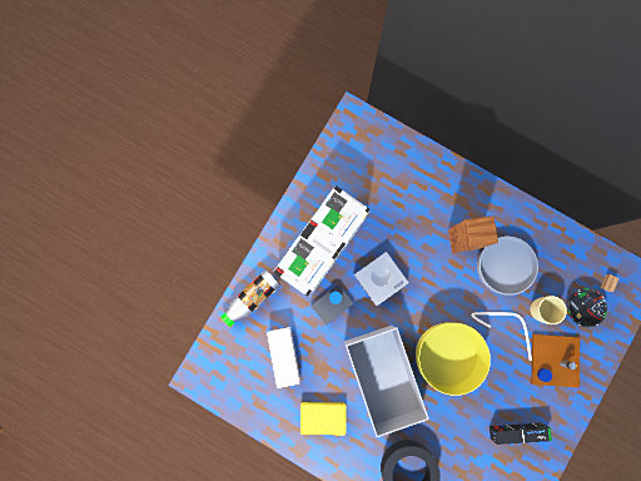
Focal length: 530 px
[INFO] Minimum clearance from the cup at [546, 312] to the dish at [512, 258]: 3.0 centimetres
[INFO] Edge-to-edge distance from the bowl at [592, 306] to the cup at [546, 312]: 1.5 centimetres
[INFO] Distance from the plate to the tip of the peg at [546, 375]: 1.3 centimetres
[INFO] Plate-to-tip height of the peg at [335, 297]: 1.6 centimetres
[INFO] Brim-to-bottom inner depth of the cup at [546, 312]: 5.2 centimetres
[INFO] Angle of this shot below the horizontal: 84°
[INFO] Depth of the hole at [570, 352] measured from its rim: 0.5 centimetres
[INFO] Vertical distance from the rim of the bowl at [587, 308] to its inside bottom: 2.1 centimetres
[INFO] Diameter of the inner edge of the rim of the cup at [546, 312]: 5.2 centimetres
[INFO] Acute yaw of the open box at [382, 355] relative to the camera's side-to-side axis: 71°
